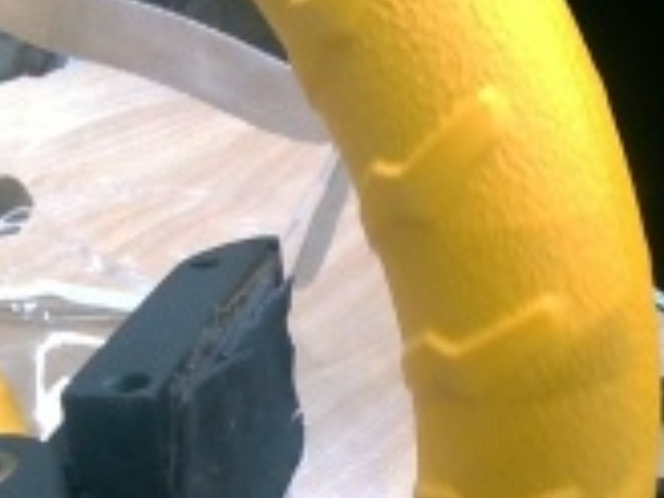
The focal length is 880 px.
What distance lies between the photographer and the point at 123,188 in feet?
1.68

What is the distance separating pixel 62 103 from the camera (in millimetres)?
564

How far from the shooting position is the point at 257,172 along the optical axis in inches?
21.87

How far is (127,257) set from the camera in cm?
46.8

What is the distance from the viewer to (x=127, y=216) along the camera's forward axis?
493 millimetres

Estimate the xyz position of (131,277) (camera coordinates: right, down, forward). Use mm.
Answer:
(-95, 15, 455)

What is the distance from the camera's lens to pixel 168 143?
1.825 ft

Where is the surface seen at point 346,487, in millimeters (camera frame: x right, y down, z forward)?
(7, 103, 379)

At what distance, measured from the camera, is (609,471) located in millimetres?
99

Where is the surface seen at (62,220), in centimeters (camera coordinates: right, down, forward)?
(-13.3, -1.3, 47.9)

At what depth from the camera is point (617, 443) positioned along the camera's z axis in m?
0.10

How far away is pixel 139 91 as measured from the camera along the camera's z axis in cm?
59.6
